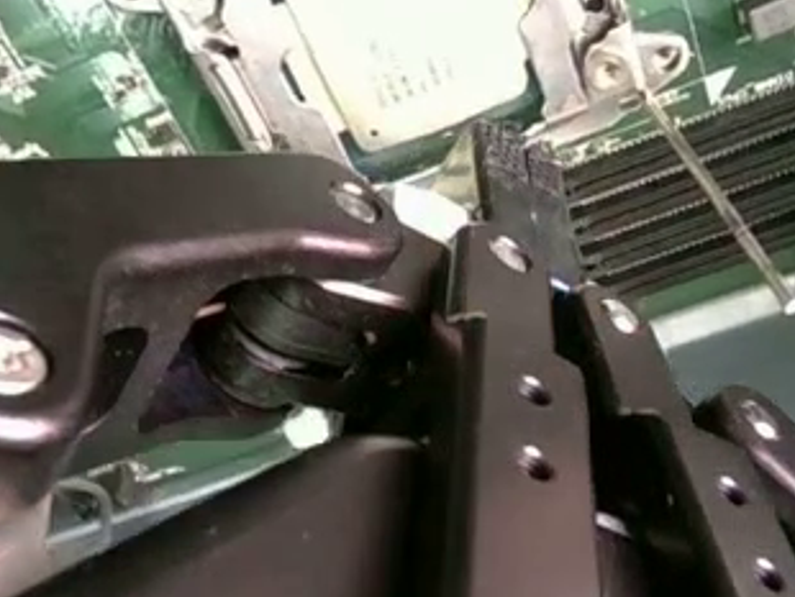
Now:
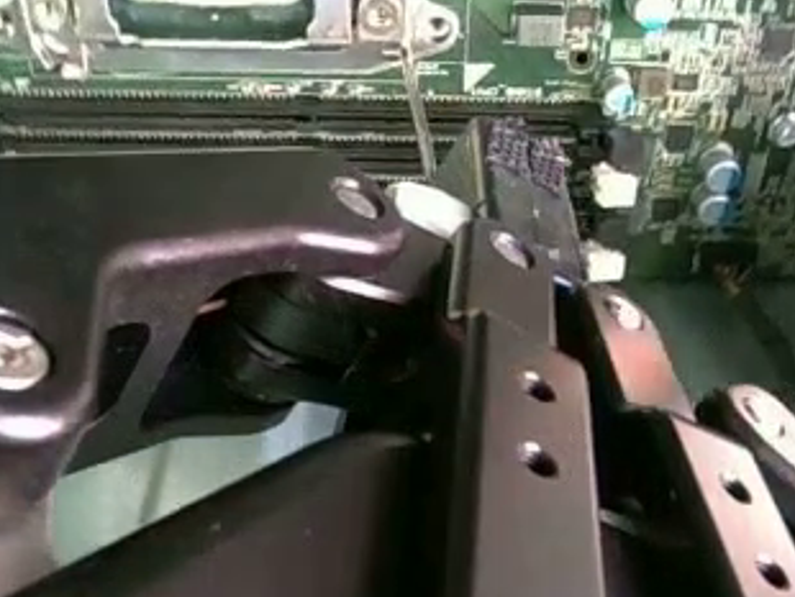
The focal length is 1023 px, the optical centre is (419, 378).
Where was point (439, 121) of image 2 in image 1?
[702, 143]
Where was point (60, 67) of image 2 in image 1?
hidden
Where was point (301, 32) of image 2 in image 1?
[536, 116]
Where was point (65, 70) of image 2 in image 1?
hidden
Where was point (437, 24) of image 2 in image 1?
[664, 53]
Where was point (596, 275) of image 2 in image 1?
out of view
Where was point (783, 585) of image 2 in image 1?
on the gripper
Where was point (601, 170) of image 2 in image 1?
out of view
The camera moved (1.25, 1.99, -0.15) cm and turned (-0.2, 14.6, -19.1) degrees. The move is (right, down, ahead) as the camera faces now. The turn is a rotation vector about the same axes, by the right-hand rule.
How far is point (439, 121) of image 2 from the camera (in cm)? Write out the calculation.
Same point in image 1: (702, 143)
Lens distortion: small
Corrected for the turn = (702, 143) rotated by (0.2, -14.6, 19.1) degrees = (498, 209)
Disparity in y = 209 − 121 = 88 px
Pixels from centre = 209 − 378 = -169 px
Depth = (focal length × move down − pixels from centre × move ahead) / disparity = (1023 × 1.99 − (-169) × (-0.15)) / 88 = (2035.77 − 25.35) / 88 = 2010.42 / 88 = 22.8 cm
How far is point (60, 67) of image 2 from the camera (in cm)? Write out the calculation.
Same point in image 1: hidden, so can't triangulate
Depth ≈ 22.4 cm
